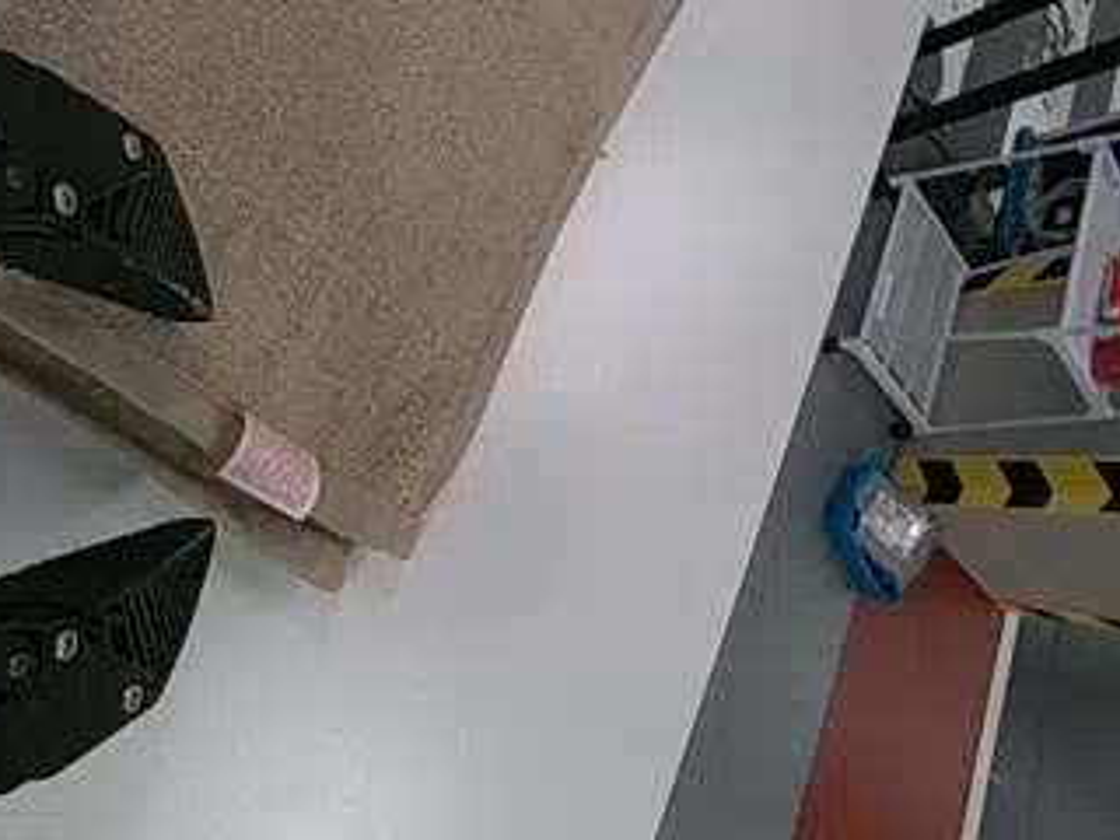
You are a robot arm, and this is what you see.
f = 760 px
- the small white fabric label width across: 18mm.
- the small white fabric label estimated length: 25mm.
